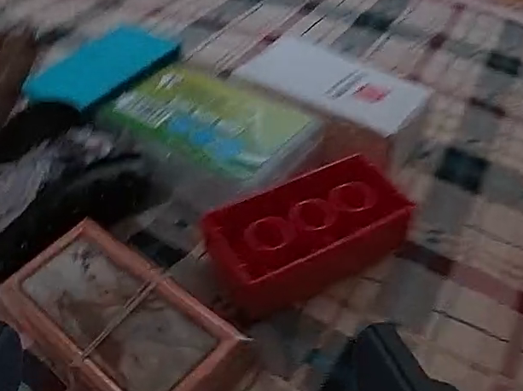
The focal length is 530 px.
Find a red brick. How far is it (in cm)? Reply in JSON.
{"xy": [307, 231], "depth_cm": 15.6}
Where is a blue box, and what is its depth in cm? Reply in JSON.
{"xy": [104, 69], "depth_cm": 21.9}
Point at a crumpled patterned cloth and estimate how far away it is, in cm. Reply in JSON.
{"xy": [51, 191], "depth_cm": 17.0}
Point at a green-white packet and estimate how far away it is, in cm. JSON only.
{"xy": [217, 127], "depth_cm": 18.9}
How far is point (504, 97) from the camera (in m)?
0.23
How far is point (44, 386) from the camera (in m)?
0.15
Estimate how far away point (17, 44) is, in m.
0.29
